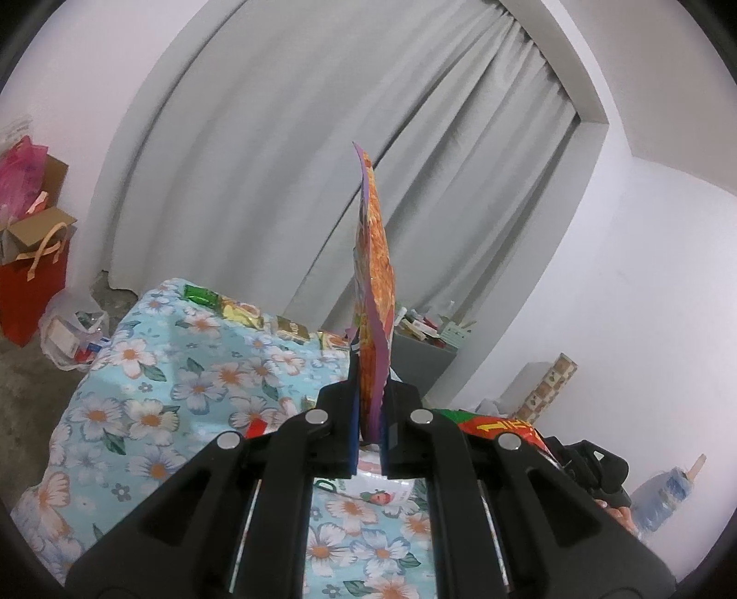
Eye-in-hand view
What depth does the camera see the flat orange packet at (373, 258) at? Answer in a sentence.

The camera's distance to the flat orange packet at (373, 258) comes out to 9.3 cm.

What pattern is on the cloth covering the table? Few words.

flowers with green leaves

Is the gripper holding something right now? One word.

Yes

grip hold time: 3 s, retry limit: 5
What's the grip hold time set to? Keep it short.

3 s

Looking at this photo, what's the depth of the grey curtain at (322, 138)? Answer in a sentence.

The grey curtain at (322, 138) is at a depth of 96.8 cm.

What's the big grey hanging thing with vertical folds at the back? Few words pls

a curtain

